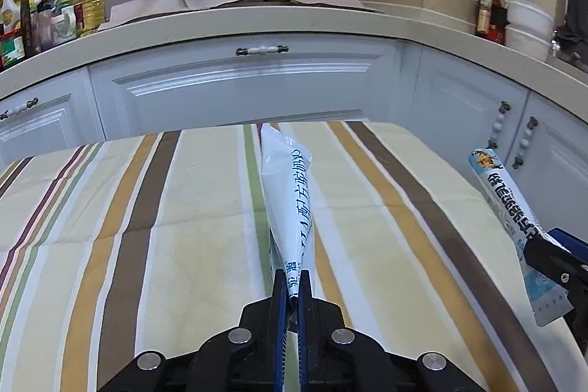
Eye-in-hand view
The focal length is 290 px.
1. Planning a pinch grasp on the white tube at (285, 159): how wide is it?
2.3 cm
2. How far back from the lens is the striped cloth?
21.3 cm
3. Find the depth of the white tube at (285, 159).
16.7 cm
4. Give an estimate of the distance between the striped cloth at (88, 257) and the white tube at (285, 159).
20.0 cm
